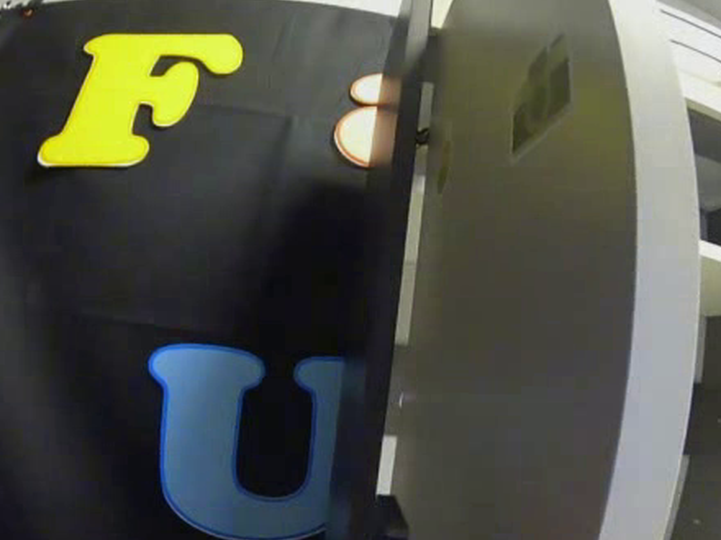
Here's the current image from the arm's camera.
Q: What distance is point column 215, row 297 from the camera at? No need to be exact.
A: 62 centimetres
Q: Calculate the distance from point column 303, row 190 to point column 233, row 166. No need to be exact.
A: 10 centimetres
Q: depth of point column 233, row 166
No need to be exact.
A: 66 centimetres
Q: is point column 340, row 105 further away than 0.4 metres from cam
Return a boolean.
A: true
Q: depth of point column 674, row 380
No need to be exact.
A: 8 centimetres
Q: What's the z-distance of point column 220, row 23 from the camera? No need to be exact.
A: 71 centimetres
